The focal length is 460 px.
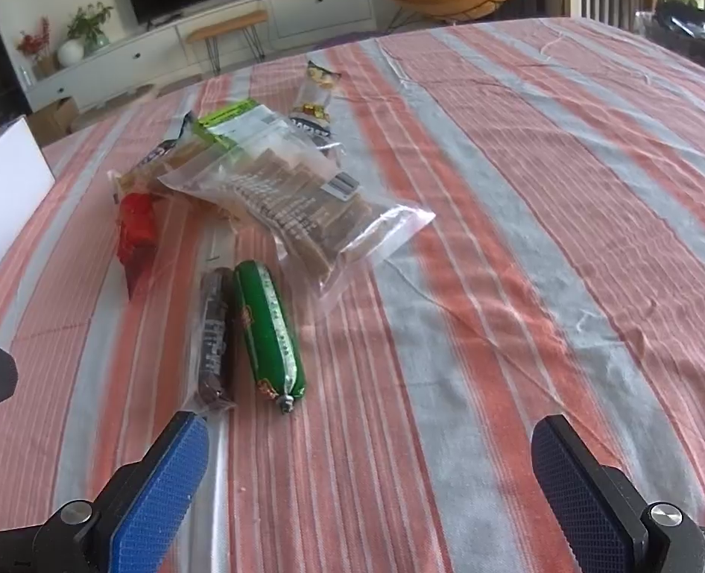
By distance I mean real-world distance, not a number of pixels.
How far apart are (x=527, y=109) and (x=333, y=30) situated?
263.9 cm

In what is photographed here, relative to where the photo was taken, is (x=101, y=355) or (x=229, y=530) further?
(x=101, y=355)

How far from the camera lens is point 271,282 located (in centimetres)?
24.3

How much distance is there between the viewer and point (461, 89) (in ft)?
1.451

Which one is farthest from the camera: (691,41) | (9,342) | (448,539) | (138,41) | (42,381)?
(138,41)

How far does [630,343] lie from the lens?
19.3 centimetres

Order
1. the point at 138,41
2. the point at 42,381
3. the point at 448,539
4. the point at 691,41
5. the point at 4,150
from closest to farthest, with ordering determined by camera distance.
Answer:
the point at 448,539
the point at 42,381
the point at 4,150
the point at 691,41
the point at 138,41

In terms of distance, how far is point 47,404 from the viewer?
232 mm

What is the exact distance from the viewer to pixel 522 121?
0.370m

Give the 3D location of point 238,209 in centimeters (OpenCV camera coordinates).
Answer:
(-6.9, -4.7, 27.1)

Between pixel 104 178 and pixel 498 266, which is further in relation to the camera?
pixel 104 178

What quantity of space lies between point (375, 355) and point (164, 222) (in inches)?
9.03

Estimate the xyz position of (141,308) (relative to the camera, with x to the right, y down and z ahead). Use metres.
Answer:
(-0.138, 0.014, 0.280)

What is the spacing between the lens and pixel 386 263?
26.6cm

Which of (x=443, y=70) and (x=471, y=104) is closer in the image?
(x=471, y=104)

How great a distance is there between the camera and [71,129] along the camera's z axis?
2.346 metres

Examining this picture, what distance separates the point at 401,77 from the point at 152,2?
2.812m

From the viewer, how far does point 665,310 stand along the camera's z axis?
0.658ft

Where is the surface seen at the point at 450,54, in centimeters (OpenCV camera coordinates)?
(12.5, -30.3, 53.4)

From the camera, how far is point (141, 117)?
1.943 feet

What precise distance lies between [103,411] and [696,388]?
30.4 centimetres

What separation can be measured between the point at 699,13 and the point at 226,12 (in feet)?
8.376

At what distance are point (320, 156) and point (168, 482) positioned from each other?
0.241 metres
